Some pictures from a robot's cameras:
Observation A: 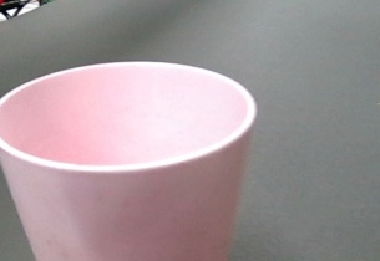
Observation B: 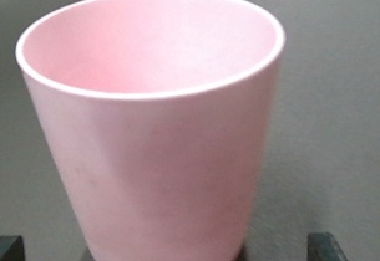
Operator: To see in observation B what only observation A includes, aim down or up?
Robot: up
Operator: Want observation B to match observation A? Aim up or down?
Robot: up
